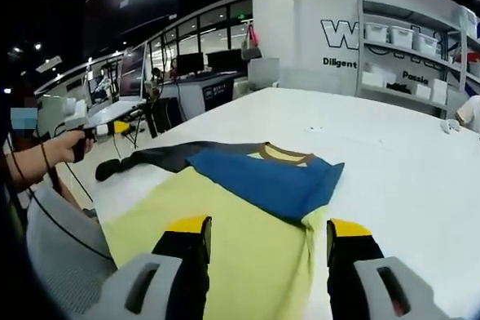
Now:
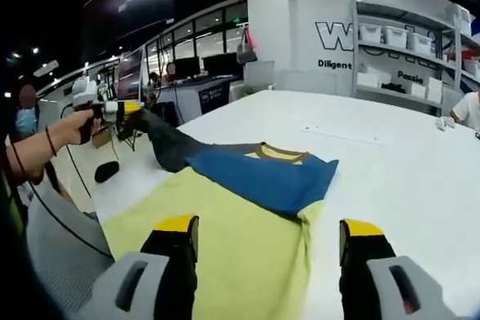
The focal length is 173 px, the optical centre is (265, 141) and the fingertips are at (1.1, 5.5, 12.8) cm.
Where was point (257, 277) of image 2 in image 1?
[258, 282]
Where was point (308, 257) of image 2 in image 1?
[311, 263]
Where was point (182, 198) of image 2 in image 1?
[184, 200]
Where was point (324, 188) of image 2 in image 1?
[329, 192]
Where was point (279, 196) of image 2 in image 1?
[283, 200]
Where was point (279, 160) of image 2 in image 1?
[284, 161]
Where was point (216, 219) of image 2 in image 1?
[218, 222]
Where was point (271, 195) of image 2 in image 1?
[274, 199]
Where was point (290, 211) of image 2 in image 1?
[294, 216]
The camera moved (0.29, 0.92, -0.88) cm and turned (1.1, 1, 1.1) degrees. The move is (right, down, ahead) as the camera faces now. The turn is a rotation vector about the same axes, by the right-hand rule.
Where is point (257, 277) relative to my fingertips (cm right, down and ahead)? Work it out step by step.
Match in image 1: (258, 282)
Lens distortion: too large to triangulate
Depth: about 16.3 cm
Right of the camera: about -1.0 cm
Down from the camera: about 16.6 cm
From the fingertips = (right, down, depth) - fingertips = (-1.0, 16.6, 16.3) - (1.1, 5.5, 12.8) = (-2.1, 11.1, 3.5) cm
Between the fingers? no
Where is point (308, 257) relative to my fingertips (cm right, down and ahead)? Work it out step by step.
Match in image 1: (311, 263)
Lens distortion: too large to triangulate
Depth: about 17.7 cm
Right of the camera: about 5.5 cm
Down from the camera: about 14.6 cm
From the fingertips = (right, down, depth) - fingertips = (5.5, 14.6, 17.7) - (1.1, 5.5, 12.8) = (4.4, 9.1, 4.9) cm
Between the fingers? no
